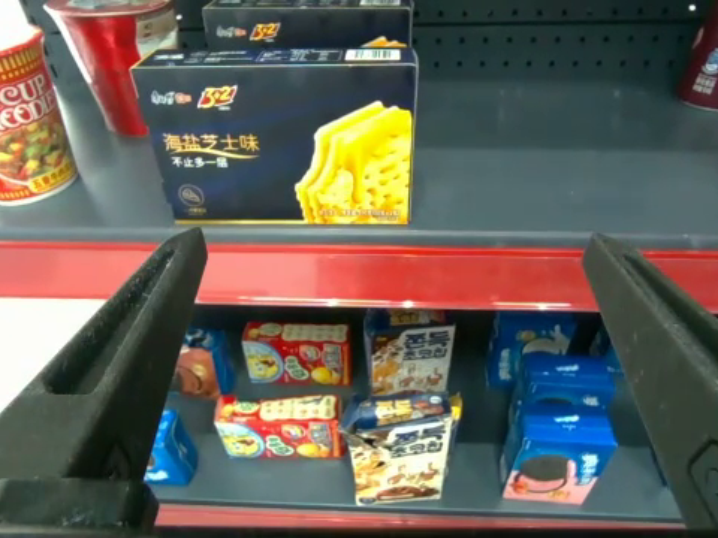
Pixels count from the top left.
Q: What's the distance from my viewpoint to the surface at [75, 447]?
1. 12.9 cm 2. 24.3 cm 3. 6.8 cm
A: 3
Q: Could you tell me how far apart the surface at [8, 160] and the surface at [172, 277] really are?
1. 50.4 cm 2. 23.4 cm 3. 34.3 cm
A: 3
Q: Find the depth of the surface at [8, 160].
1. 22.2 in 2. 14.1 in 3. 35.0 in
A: 2
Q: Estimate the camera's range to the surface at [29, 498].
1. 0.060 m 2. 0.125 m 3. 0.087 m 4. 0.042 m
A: 1
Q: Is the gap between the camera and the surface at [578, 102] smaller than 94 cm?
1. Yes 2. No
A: 1
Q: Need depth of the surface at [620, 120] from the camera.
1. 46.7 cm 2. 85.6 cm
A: 1
